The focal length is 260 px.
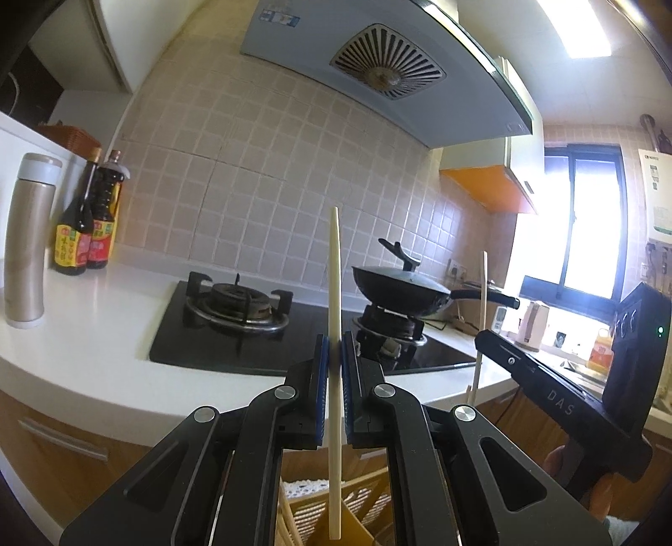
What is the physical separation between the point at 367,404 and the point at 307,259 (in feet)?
2.607

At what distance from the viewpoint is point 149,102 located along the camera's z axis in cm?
48.8

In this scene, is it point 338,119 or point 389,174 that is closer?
point 338,119

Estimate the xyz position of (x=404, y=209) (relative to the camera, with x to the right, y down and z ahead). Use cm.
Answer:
(28.3, -28.4, 100.7)

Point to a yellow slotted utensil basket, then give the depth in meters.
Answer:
[360,497], 0.133 meters

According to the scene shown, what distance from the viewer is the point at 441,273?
1.185 metres

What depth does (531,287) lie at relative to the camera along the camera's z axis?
126.4cm

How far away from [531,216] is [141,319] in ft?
5.782

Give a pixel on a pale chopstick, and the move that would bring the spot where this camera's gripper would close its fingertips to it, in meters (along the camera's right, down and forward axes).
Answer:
[334, 269], offset (0.000, -0.040, 0.023)

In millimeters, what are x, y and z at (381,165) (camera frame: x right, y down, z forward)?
(174, -433, 913)

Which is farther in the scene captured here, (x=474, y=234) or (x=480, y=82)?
(x=474, y=234)

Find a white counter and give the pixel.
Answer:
(97, 336)

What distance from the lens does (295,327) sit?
1.717ft

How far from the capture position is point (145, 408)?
0.523ft

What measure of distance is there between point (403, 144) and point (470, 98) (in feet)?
1.248

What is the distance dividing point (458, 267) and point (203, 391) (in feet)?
4.168

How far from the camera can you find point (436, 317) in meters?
1.185

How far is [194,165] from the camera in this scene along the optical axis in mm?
620

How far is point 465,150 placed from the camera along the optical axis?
0.935 meters

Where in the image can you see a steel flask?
(27, 239)

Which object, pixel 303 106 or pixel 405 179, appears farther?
pixel 405 179
